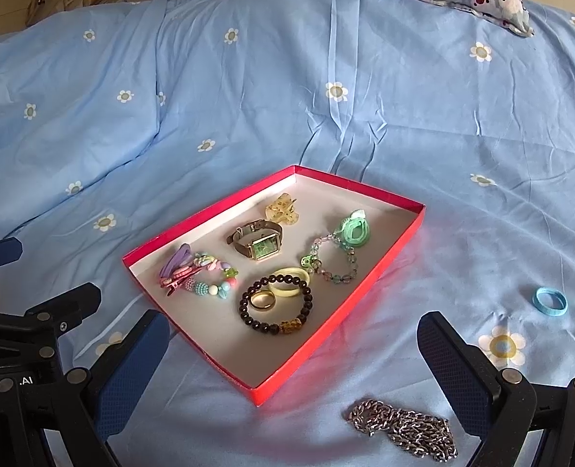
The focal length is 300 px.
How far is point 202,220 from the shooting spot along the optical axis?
1.157 ft

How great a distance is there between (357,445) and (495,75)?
627mm

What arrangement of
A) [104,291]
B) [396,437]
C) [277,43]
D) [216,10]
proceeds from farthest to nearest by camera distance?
[216,10] → [277,43] → [104,291] → [396,437]

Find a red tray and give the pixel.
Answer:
[339, 301]

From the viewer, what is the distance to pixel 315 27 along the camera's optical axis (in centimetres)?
53.0

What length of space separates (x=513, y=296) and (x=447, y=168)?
0.911 ft

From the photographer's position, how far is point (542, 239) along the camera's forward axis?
0.259m

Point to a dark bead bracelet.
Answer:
[277,304]

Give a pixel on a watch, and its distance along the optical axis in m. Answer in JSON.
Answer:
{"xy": [259, 243], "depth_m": 0.308}

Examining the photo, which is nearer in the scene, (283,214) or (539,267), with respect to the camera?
(539,267)

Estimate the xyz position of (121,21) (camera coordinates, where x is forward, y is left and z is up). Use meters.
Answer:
(0.697, 0.564, 0.705)

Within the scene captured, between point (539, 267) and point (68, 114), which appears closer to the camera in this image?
point (539, 267)

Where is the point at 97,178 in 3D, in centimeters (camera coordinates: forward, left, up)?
(63.5, 47.8, 13.4)

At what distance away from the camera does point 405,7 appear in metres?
0.464

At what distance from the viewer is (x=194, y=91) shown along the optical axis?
0.712 m

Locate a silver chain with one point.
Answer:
(404,422)

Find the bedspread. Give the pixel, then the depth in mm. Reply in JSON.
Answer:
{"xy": [236, 95], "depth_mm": 653}

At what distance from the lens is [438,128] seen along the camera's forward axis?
18.87 inches

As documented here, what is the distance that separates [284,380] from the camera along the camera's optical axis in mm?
188

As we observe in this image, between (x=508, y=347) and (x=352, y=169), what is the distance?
364 millimetres

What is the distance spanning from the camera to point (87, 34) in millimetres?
629

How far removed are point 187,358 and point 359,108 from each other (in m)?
0.514

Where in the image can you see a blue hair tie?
(549, 300)
